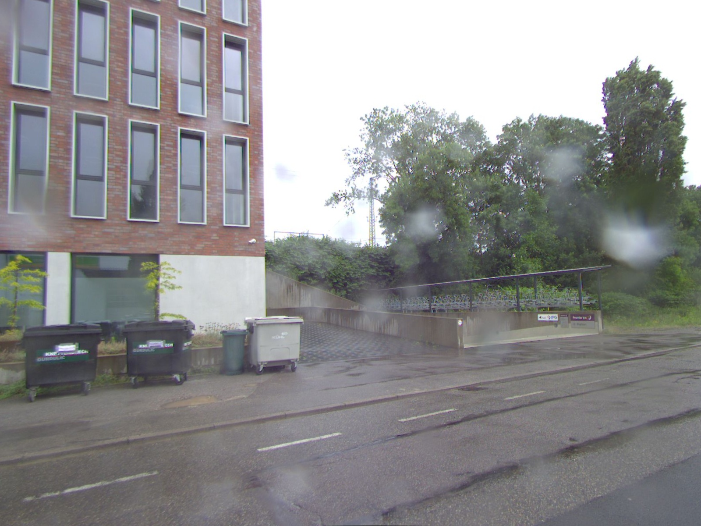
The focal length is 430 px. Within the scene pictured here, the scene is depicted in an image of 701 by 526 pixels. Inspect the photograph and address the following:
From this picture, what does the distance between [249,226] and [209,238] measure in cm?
132

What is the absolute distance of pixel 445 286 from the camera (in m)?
40.4

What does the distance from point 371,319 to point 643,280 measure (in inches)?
1652

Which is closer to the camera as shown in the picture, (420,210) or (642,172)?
(420,210)

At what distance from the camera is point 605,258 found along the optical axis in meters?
51.8

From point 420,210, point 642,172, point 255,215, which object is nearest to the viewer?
point 255,215

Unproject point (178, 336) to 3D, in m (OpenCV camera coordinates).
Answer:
(-3.64, 1.50, 9.40)

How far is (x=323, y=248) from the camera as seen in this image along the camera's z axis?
43418 mm

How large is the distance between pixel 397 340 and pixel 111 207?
11536mm

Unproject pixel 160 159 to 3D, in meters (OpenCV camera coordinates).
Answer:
(-5.79, -3.04, 13.60)

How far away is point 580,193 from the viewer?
43.3 meters

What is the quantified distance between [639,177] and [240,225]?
47.9 meters

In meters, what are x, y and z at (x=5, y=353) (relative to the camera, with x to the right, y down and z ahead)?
(-7.29, 1.85, 9.58)

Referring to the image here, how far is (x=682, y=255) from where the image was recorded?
2213 inches

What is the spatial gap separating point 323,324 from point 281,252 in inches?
678

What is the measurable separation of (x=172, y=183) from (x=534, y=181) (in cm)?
5001

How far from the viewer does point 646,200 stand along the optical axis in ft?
139

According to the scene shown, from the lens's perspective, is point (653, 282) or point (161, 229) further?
point (653, 282)

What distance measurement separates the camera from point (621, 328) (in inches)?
761

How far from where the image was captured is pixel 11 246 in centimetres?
1195

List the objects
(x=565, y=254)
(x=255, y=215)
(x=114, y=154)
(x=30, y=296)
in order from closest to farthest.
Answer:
(x=30, y=296)
(x=114, y=154)
(x=255, y=215)
(x=565, y=254)

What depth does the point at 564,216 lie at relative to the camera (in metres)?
44.4

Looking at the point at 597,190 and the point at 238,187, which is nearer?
the point at 238,187
